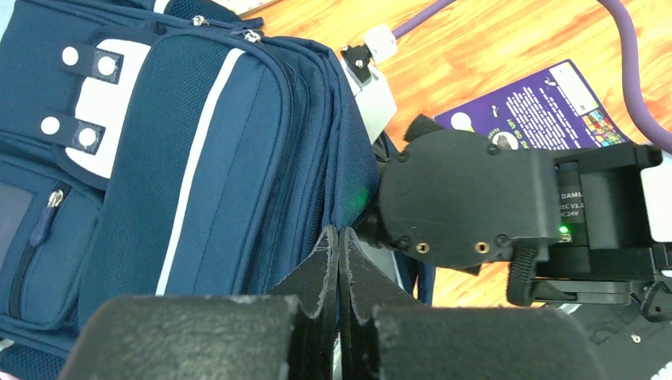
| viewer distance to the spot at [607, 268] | 0.159 m |
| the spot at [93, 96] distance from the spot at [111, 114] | 0.022 m |
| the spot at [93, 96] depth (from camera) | 0.271 m |
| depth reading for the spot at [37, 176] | 0.287 m |
